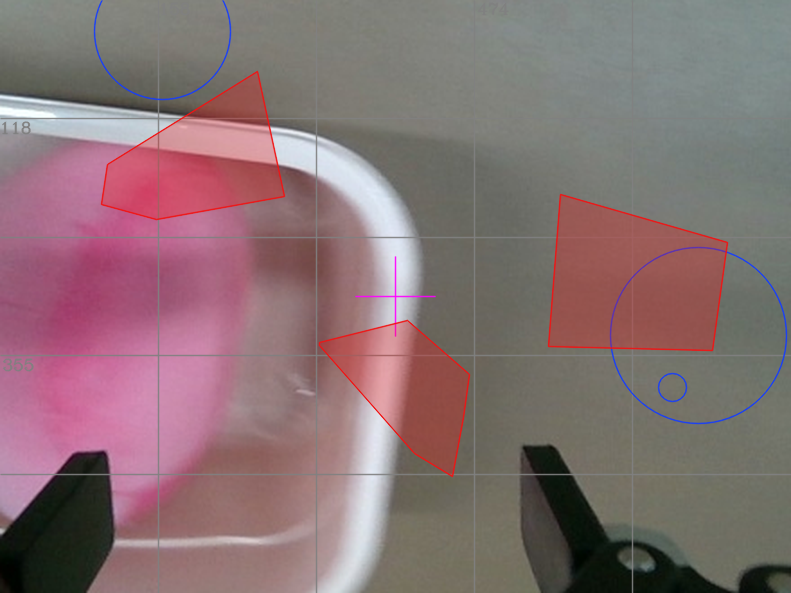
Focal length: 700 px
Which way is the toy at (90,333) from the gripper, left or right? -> left
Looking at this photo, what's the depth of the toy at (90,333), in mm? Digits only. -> 284
